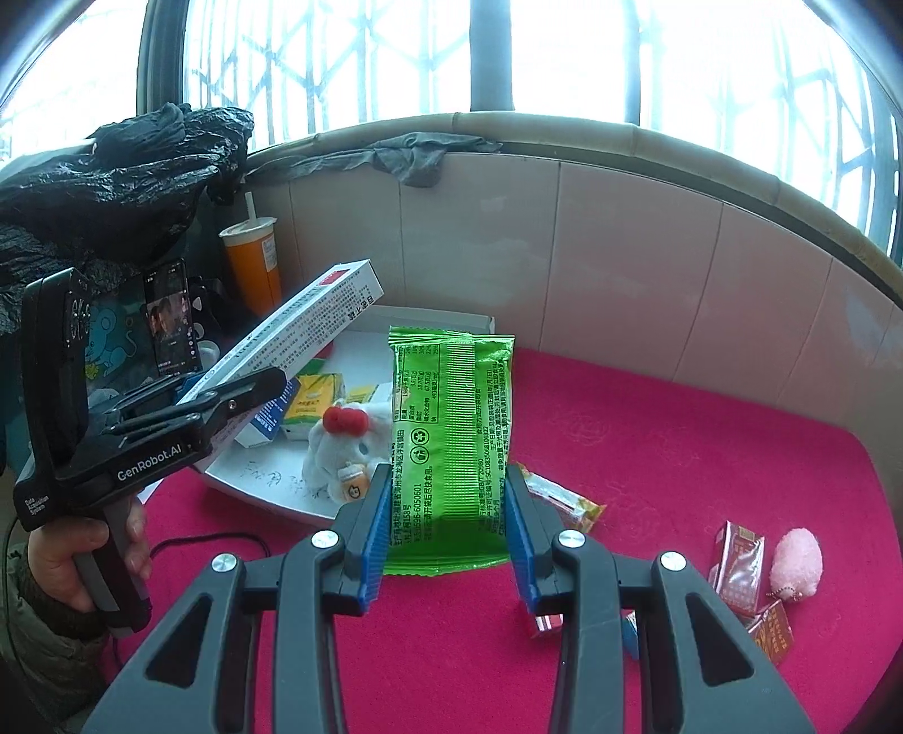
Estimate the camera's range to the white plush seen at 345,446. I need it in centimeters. 23.9cm
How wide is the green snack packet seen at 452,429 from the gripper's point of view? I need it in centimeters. 4.0cm
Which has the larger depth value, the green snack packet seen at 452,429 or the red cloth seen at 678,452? the red cloth
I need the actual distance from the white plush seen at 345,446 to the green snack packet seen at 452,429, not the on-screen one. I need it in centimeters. 14.6cm
